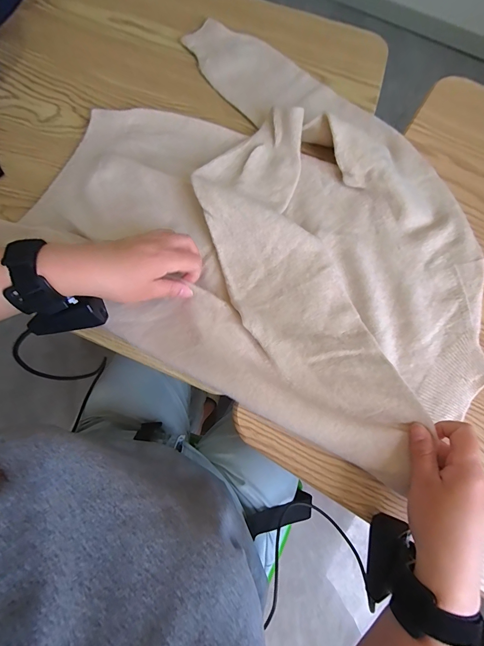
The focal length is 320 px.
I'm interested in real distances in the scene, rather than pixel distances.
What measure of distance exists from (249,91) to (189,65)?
10.5cm

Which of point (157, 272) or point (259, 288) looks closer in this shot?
point (157, 272)

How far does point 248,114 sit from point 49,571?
1.767 ft

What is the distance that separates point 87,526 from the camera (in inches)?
7.61

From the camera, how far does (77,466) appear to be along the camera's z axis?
0.22 meters

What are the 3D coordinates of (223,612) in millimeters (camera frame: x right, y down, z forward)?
(-11, 175, 179)

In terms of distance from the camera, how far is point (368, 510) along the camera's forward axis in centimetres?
30.6

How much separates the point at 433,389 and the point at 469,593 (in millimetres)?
179

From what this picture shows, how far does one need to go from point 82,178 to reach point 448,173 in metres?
0.48

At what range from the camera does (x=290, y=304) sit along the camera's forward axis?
36.7 cm

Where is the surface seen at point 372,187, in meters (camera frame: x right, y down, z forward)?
(0.163, -0.165, 0.410)

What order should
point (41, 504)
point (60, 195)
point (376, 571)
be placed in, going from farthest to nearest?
point (60, 195)
point (376, 571)
point (41, 504)

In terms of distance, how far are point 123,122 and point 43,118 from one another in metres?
0.12

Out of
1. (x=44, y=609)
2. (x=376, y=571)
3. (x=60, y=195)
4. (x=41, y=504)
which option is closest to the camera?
(x=44, y=609)

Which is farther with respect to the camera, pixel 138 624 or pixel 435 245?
pixel 435 245

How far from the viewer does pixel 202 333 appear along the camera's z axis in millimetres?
346

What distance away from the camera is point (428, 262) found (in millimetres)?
382

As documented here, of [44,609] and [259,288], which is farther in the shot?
[259,288]

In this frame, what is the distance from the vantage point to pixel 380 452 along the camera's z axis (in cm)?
29.2

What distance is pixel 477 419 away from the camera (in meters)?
0.33

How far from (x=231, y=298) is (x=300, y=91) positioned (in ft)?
1.11

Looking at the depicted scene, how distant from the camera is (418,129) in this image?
456 mm

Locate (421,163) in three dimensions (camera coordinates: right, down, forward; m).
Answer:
(0.232, -0.202, 0.426)
